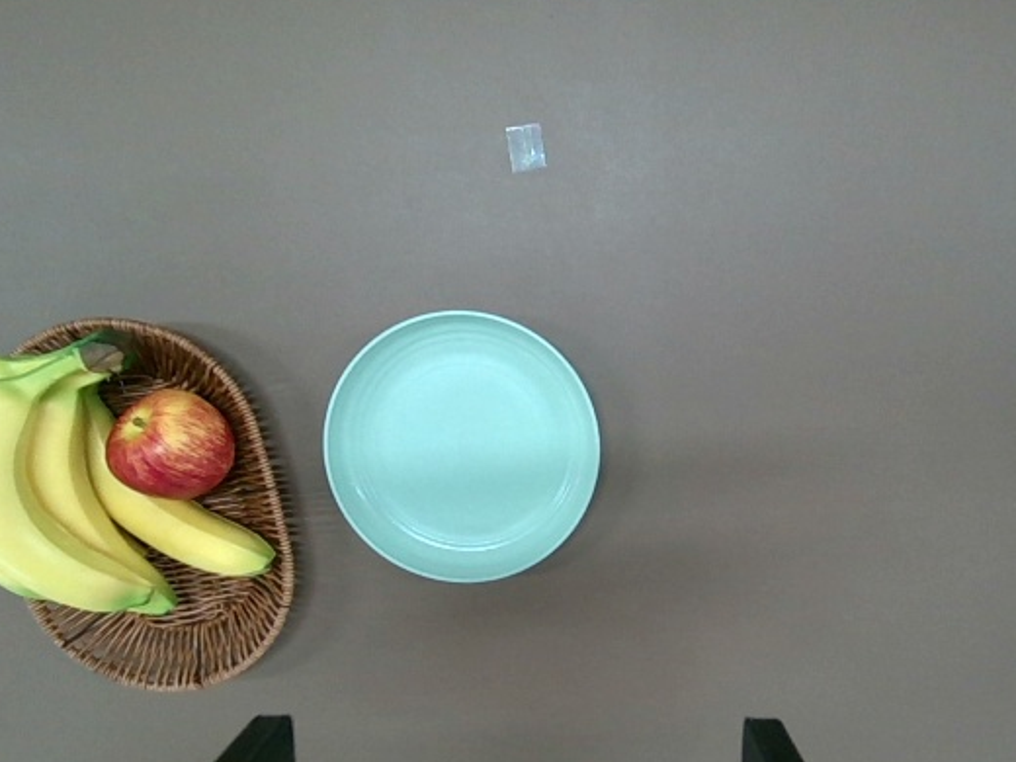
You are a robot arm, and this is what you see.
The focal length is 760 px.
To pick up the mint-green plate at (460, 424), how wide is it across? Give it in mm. approx. 197 mm
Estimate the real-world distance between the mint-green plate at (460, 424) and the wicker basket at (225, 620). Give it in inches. approx. 9.5 in
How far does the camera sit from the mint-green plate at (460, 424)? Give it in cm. approx. 55.9 cm
